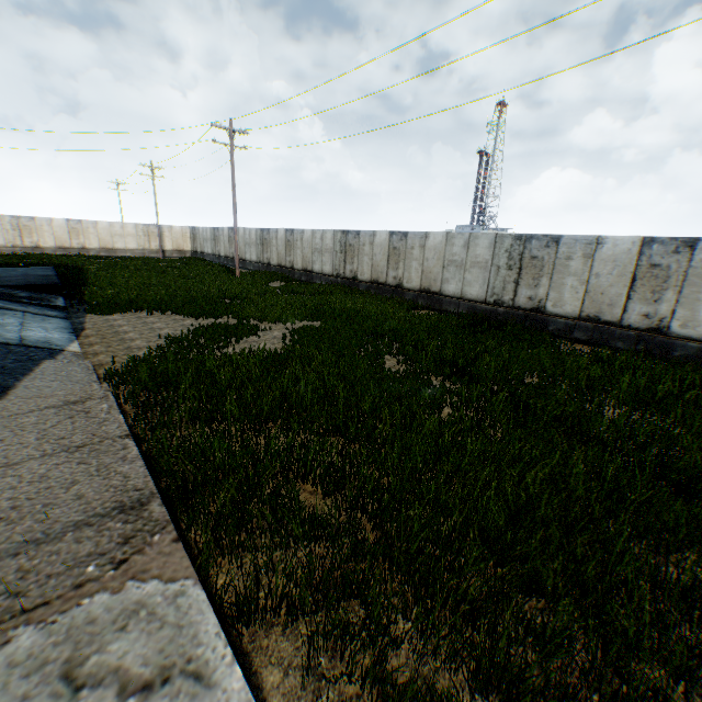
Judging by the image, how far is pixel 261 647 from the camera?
9.36 feet

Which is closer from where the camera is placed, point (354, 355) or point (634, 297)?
point (354, 355)

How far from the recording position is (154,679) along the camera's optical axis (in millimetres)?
2057

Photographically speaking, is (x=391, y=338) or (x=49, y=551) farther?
(x=391, y=338)

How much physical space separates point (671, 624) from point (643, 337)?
11.2 metres

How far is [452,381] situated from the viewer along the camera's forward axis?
27.0 ft

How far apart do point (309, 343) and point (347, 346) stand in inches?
43.9

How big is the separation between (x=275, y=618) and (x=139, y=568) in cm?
123

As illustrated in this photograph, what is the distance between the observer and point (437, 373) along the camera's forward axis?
8562 millimetres

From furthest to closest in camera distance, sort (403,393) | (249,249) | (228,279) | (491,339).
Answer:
1. (249,249)
2. (228,279)
3. (491,339)
4. (403,393)

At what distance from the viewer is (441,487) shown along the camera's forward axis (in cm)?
447

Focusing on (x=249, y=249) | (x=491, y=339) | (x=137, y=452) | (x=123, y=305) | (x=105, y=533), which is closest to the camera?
(x=105, y=533)

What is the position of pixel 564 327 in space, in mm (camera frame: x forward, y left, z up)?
(13164, -8001, 884)

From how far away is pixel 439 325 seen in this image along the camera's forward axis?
507 inches

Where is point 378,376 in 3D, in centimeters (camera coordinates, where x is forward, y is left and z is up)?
(815, -65, -60)

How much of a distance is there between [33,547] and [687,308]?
596 inches

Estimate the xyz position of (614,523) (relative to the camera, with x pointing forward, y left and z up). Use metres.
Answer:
(3.91, -2.94, -1.92)

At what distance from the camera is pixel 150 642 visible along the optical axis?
2.24m

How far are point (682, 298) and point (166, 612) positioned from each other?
47.1ft

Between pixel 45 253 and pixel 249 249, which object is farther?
pixel 45 253

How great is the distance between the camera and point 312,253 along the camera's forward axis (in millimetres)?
24672

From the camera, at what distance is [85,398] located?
5.35m

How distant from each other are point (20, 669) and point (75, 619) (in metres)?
0.31
